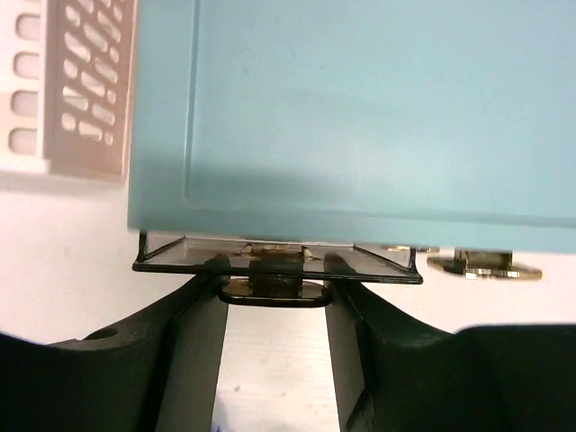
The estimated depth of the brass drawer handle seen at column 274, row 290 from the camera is 11.6 centimetres.
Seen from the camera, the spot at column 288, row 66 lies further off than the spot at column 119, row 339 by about 2.7 centimetres.
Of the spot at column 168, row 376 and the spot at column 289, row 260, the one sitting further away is the spot at column 289, row 260.
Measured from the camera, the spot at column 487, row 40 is 9.9 centimetres away.
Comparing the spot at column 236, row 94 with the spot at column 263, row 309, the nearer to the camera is the spot at column 236, row 94.
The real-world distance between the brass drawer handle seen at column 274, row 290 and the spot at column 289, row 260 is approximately 1.1 centimetres.
